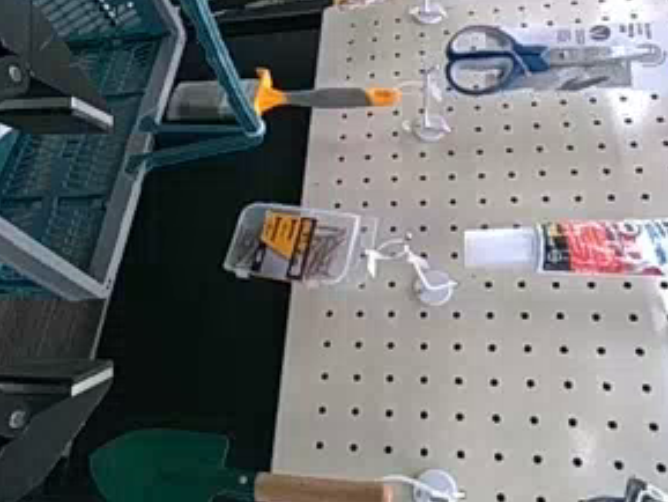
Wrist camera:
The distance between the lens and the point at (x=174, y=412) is 51.1 cm.
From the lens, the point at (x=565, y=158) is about 49.7 cm away.
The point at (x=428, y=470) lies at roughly 43.0 cm from the camera.
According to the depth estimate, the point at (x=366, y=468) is 44.9 cm from the camera.
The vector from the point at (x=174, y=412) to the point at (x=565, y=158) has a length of 46.9 cm.
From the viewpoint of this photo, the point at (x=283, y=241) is 40.7 cm away.
